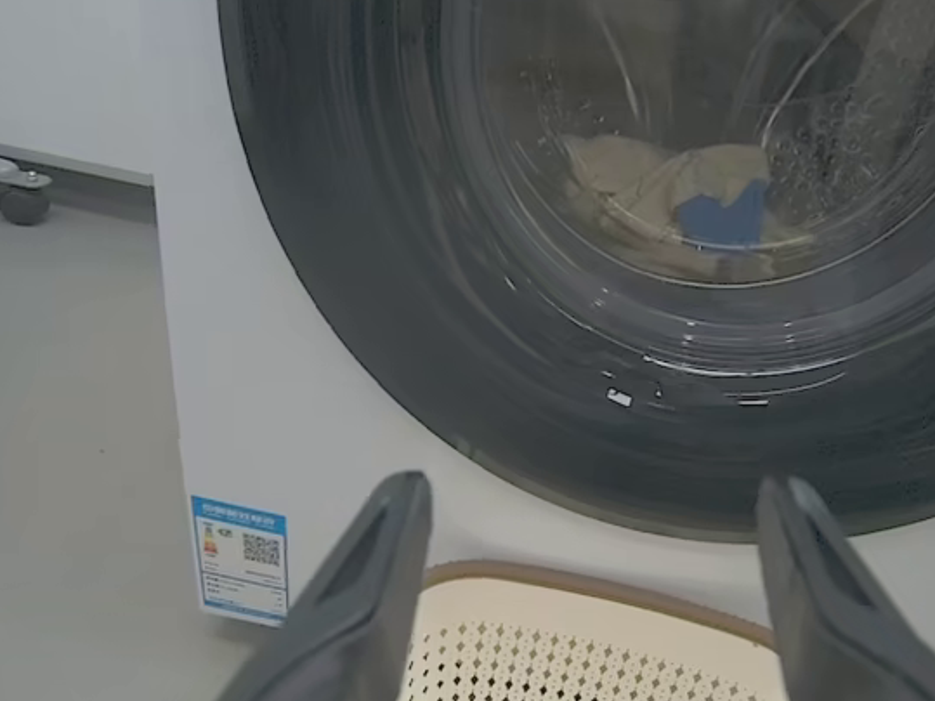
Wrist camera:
Q1. Can you estimate how wide the sticker @ x=235, y=533 actually is?
A1. About 6.5 cm.

Q2. What's farther from the viewpoint: the sticker @ x=235, y=533 or the white washing machine?
A2. The sticker.

